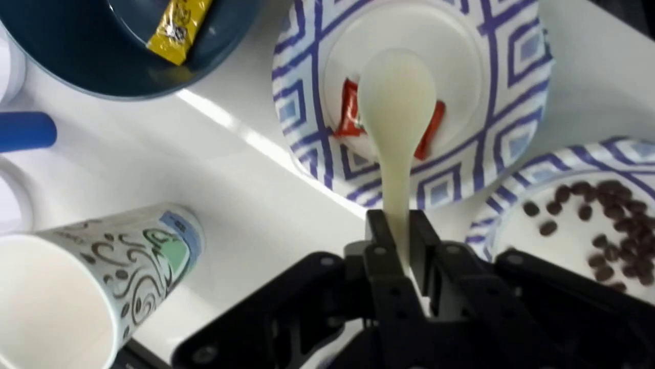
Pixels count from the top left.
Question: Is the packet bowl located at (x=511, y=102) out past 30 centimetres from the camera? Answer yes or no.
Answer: no

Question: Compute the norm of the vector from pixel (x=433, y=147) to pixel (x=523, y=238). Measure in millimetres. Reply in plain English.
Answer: The segment joining pixel (x=433, y=147) and pixel (x=523, y=238) has a length of 86 millimetres.

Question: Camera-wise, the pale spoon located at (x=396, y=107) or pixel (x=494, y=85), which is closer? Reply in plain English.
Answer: Comparing the pale spoon located at (x=396, y=107) and pixel (x=494, y=85), the smaller distance from the camera belongs to the pale spoon located at (x=396, y=107).

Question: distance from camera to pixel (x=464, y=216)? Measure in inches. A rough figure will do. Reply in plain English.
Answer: Looking through the camera, pixel (x=464, y=216) is about 10 inches away.

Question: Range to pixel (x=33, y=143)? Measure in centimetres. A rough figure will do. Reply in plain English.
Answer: The range from the camera to pixel (x=33, y=143) is 28 centimetres.

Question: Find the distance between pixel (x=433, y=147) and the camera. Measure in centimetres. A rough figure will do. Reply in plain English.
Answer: The estimated depth of pixel (x=433, y=147) from the camera is 24 centimetres.

